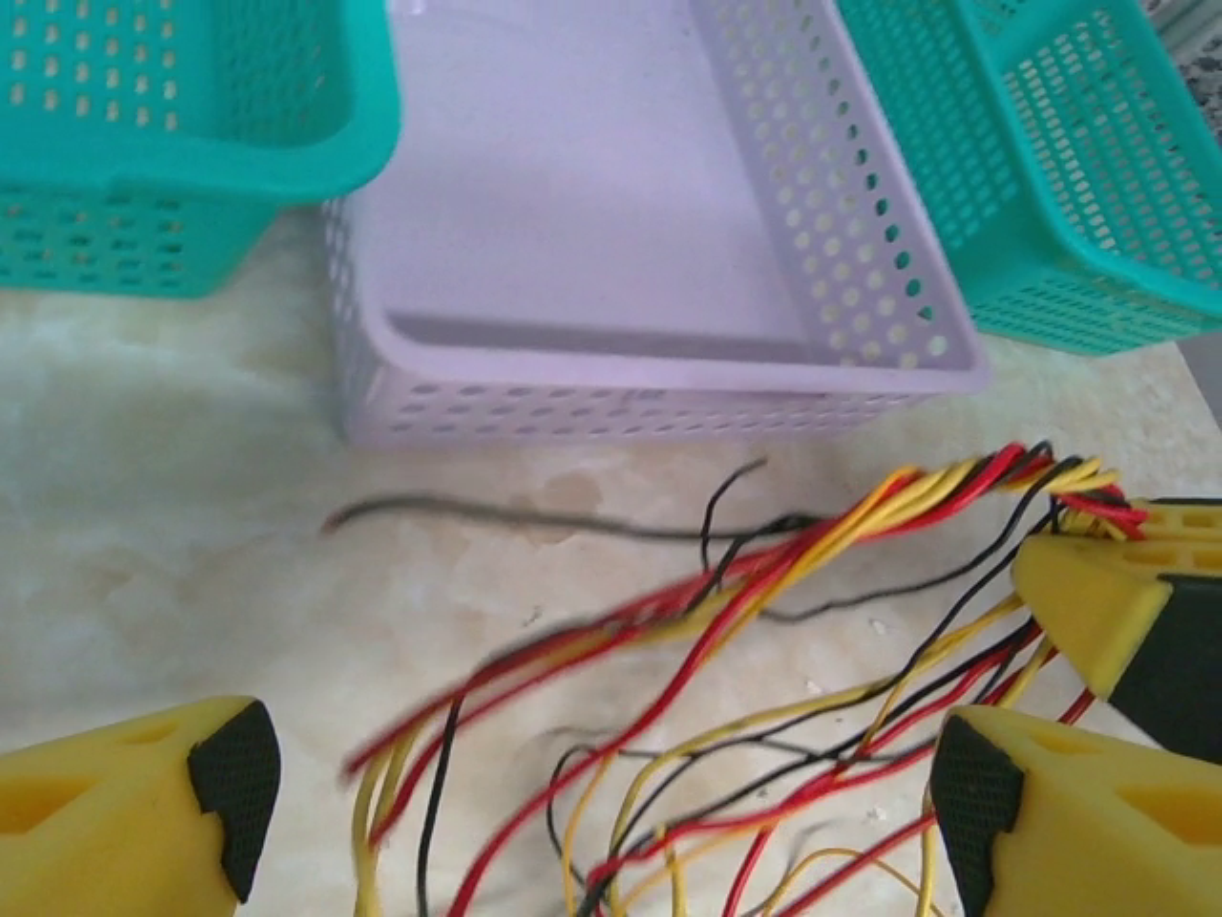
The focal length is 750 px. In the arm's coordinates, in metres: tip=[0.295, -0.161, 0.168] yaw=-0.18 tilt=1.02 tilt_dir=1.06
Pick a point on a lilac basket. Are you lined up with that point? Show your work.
Lilac basket: at (642, 220)
Going straight down, the gripper lands at: (346, 801)
Gap right in the picture ≈ 0.096 m
Gap up in the picture ≈ 0.264 m
Picture right, in the arm's axes = (cos(yaw), sin(yaw)) = (cos(-0.18), sin(-0.18)) = (0.984, -0.179)
Picture up, in the arm's axes = (-sin(yaw), cos(yaw)) = (0.179, 0.984)
Move = gap right × picture right + gap up × picture up = 0.096 × (0.984, -0.179) + 0.264 × (0.179, 0.984) = (0.142, 0.243) m
New position = tip + move = (0.295, -0.161) + (0.142, 0.243) = (0.437, 0.082) m
Length of the move = √(0.142² + 0.243²) = 0.281 m
Lined up (within 0.02 m)? 0.281 ≥ 0.02, so no
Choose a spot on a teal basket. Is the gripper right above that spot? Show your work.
Teal basket: at (107, 157)
Going straight down, the gripper lands at: (346, 801)
Gap right in the picture ≈ -0.087 m
Gap up in the picture ≈ 0.109 m
Picture right, in the arm's axes = (cos(yaw), sin(yaw)) = (cos(-0.18), sin(-0.18)) = (0.984, -0.179)
Picture up, in the arm's axes = (-sin(yaw), cos(yaw)) = (0.179, 0.984)
Move = gap right × picture right + gap up × picture up = -0.087 × (0.984, -0.179) + 0.109 × (0.179, 0.984) = (-0.066, 0.123) m
New position = tip + move = (0.295, -0.161) + (-0.066, 0.123) = (0.229, -0.038) m
Length of the move = √((-0.066)² + 0.123²) = 0.140 m
Lined up (within 0.02 m)? 0.140 ≥ 0.02, so no
